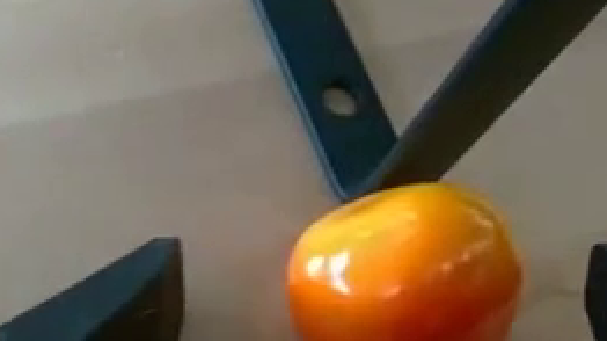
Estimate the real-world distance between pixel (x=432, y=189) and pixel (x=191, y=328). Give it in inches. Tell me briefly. Roughly 1.6 inches in a straight line.
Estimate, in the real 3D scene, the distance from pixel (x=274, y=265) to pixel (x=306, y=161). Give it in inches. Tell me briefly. About 0.8 inches apart.
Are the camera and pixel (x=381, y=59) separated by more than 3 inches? yep
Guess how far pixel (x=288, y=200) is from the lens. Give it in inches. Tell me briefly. Roughly 4.8 inches.
